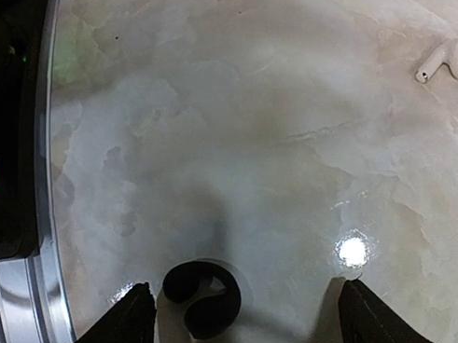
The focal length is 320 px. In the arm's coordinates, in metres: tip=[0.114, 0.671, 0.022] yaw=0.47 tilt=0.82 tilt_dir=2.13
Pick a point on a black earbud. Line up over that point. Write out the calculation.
Black earbud: at (207, 319)
Going straight down, the gripper lands at: (248, 298)
Gap right in the picture ≈ -0.013 m
Gap up in the picture ≈ -0.007 m
Picture right, in the arm's axes = (cos(yaw), sin(yaw)) = (cos(0.47), sin(0.47)) = (0.892, 0.453)
Picture up, in the arm's axes = (-sin(yaw), cos(yaw)) = (-0.453, 0.892)
Move = gap right × picture right + gap up × picture up = -0.013 × (0.892, 0.453) + (-0.007) × (-0.453, 0.892) = (-0.008, -0.012) m
New position = tip + move = (0.114, 0.671) + (-0.008, -0.012) = (0.106, 0.659) m
Length of the move = √((-0.008)² + (-0.012)²) = 0.014 m
Lined up before the move (within 0.02 m)? 0.014 < 0.02, so yes
